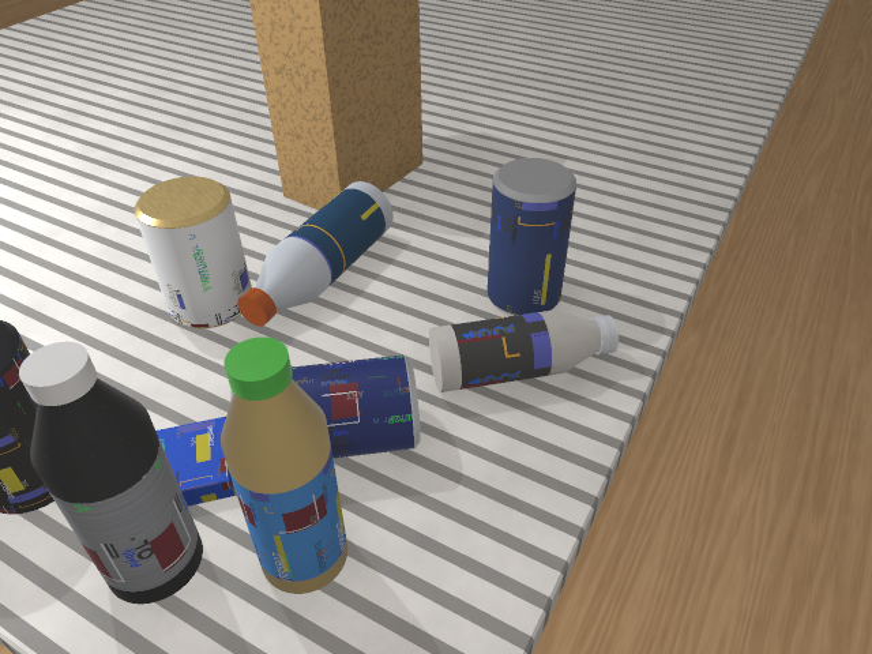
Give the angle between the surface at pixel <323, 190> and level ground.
90 deg

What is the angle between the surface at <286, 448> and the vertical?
23 deg

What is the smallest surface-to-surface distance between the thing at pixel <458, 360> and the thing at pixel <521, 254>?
0.03 metres

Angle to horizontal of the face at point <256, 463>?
67 deg

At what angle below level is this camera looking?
42 deg

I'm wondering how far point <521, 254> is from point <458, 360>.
0.11 metres

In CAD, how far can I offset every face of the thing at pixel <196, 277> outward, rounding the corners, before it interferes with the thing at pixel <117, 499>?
0.19 metres

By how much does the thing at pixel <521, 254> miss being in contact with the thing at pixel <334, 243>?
0.12 metres

